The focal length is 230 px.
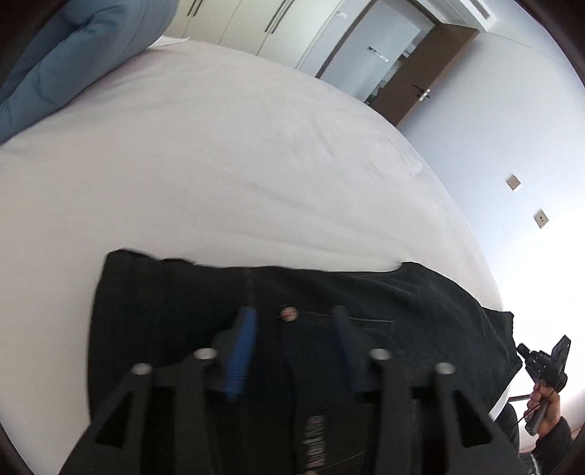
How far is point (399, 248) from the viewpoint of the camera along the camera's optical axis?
0.329 metres

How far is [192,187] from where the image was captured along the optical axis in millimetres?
207

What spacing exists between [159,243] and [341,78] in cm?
364.9

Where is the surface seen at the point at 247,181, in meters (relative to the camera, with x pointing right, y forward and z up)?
(-0.051, 0.250, 0.078)

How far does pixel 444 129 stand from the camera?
1.574 m

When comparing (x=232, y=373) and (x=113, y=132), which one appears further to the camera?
(x=113, y=132)

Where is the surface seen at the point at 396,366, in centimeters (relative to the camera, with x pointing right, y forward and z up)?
(3.8, 6.8, -4.2)

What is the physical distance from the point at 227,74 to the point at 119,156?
474 millimetres

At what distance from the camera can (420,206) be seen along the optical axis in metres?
0.495

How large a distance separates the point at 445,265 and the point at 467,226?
0.447 m

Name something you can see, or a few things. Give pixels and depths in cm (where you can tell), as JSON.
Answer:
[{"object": "white-sheeted bed", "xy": [219, 164], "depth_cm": 24.4}, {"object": "black denim pants", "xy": [205, 292]}]

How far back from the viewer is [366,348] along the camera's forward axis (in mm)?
82

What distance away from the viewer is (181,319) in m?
0.113

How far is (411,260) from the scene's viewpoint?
32.6 cm

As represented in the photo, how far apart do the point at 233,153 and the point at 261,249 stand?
147 millimetres

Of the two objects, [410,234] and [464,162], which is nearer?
[410,234]

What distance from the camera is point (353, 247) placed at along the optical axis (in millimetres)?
272

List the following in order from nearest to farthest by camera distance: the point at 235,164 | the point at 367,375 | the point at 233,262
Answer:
the point at 367,375
the point at 233,262
the point at 235,164
